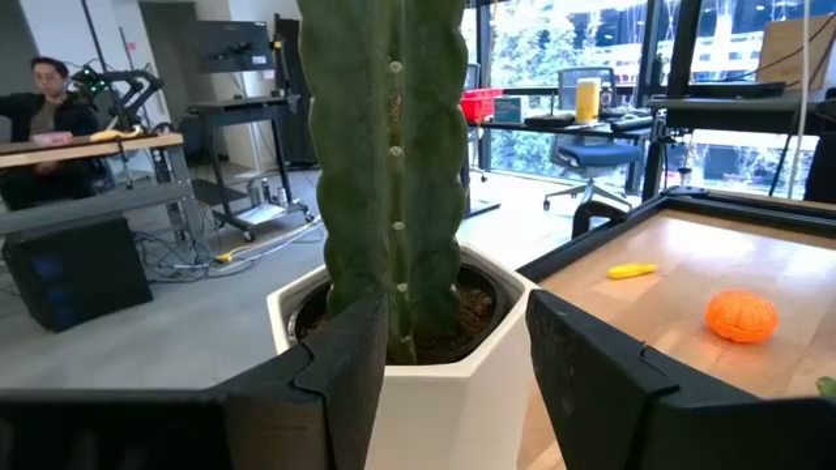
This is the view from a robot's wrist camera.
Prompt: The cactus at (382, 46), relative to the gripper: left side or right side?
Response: left

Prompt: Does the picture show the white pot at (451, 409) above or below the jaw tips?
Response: below

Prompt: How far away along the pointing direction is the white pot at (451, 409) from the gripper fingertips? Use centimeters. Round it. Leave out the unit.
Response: 4

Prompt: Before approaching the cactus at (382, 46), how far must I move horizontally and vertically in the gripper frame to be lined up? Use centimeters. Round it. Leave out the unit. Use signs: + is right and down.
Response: [-3, -7]

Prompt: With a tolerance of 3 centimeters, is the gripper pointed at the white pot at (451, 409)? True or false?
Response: false

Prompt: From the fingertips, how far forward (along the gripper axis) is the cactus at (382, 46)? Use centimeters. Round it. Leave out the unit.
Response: 8

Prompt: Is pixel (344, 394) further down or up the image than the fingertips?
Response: down

